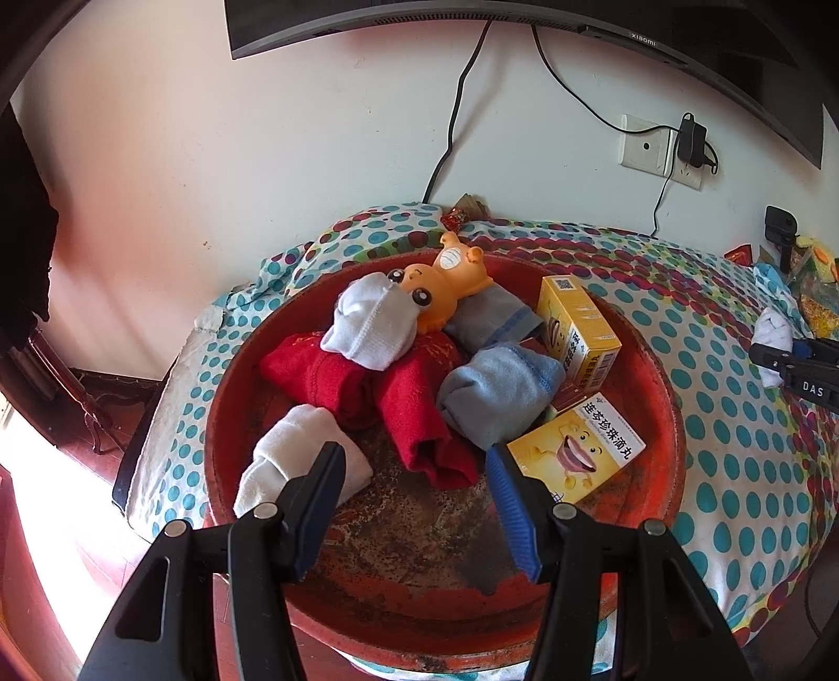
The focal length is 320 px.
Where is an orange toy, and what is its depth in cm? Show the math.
Location: (426, 284)
Endpoints: (411, 265), (443, 326)
Size in pixels = sqrt((443 - 411)^2 + (326 - 265)^2) = 69 px
Real size: about 4.8 cm
Distance = focal length * real size / size in pixels = 320 * 4.8 / 69 = 22.3 cm
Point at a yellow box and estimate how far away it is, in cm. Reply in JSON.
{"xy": [581, 339], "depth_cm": 19.1}
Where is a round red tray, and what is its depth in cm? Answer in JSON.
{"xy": [415, 582], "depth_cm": 14.4}
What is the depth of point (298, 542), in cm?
6.7
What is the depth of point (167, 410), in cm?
41.6
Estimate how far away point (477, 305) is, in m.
0.244
